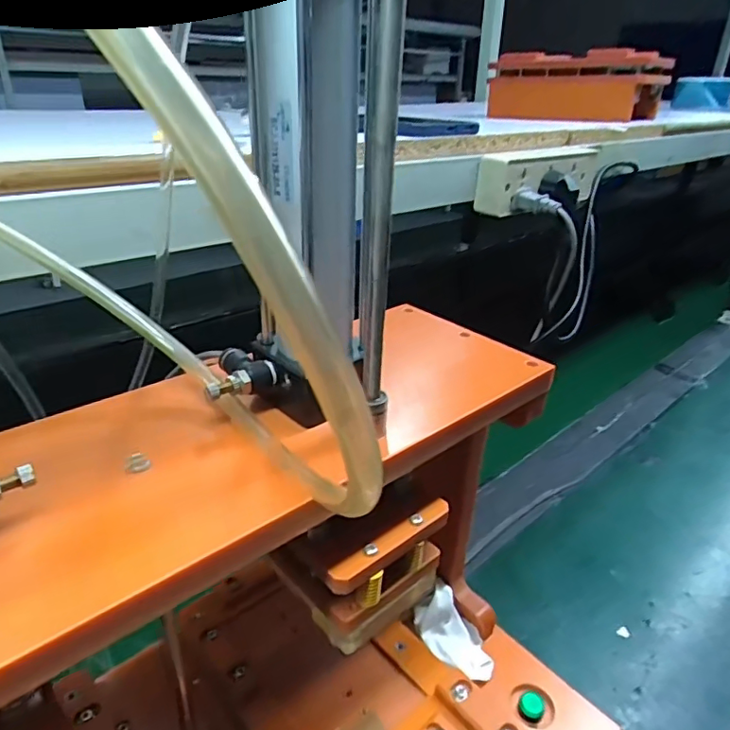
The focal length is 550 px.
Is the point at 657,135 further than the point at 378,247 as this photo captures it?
Yes

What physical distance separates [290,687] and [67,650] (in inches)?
9.09

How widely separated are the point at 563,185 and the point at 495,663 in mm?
412

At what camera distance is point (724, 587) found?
642 mm

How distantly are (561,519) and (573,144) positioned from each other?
45.4 centimetres

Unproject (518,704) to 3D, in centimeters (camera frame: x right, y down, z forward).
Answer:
(10.6, 23.5, 37.9)

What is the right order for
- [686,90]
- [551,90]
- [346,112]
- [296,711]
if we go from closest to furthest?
[346,112] < [296,711] < [551,90] < [686,90]

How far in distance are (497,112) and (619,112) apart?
0.202m

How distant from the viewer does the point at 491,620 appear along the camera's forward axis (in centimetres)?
41.3

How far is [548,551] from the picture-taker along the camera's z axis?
665 millimetres

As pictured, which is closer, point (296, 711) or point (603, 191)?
point (296, 711)

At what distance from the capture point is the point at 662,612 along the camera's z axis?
0.601 m

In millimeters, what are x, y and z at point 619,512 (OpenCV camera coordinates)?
(349, 203, 748)

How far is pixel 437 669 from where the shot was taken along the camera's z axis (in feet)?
1.194

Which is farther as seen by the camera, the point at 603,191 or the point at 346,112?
the point at 603,191

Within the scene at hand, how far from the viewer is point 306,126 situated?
19.7 centimetres

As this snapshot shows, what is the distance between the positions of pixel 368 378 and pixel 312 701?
238 millimetres

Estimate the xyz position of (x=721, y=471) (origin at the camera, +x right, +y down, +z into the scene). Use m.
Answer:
(0.557, 0.166, 0.853)

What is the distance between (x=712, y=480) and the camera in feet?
2.715

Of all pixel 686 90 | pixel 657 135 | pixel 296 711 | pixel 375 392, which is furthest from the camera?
pixel 686 90

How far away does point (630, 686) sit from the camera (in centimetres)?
52.9

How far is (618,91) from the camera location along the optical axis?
0.784 m

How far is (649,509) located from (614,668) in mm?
279
